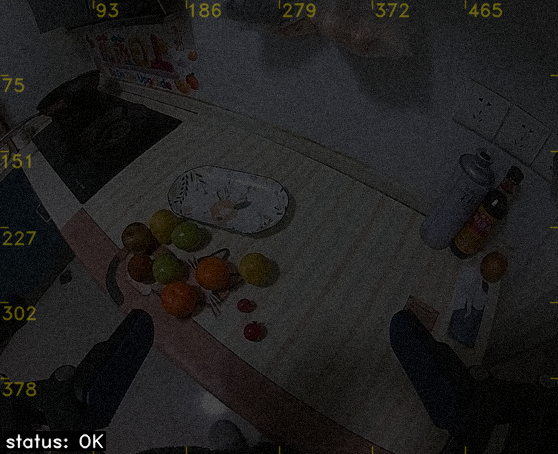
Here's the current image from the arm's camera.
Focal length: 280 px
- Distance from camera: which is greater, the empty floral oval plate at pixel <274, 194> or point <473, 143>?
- the empty floral oval plate at pixel <274, 194>
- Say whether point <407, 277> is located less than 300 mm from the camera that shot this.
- no
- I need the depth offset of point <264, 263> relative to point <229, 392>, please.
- 91 mm
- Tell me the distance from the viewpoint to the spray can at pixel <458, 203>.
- 443 mm
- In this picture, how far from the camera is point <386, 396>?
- 395 mm
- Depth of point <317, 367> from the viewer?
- 431 mm
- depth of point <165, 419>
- 965 mm
